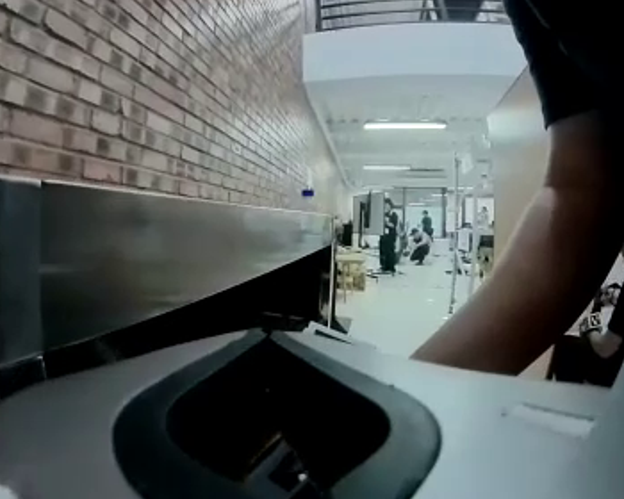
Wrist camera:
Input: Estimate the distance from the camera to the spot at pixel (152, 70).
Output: About 0.59 m.
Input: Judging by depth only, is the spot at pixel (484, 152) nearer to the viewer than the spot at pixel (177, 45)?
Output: No
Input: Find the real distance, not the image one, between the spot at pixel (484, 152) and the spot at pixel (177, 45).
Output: Approximately 3.08 m.
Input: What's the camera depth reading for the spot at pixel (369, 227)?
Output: 5.02 m, roughly.
